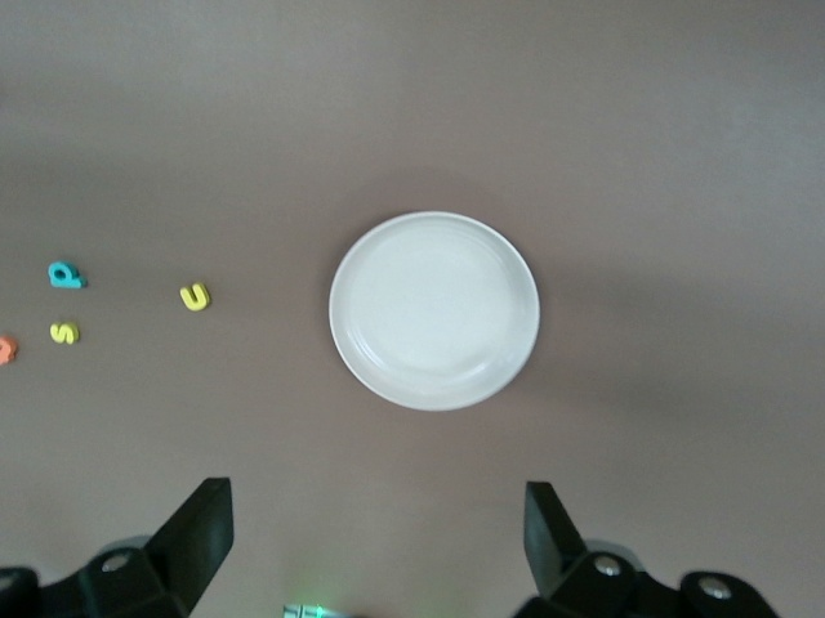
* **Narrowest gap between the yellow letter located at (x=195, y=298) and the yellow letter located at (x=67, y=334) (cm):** 12.8 cm
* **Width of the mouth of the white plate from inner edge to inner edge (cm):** 19.2 cm
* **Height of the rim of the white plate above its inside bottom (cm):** 1.8 cm
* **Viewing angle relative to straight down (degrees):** 19°
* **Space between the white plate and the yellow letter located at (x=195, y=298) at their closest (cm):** 12.8 cm
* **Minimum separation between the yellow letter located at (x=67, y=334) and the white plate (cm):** 27.7 cm
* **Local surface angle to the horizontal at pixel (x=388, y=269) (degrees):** 3°
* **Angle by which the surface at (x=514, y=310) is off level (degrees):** 23°
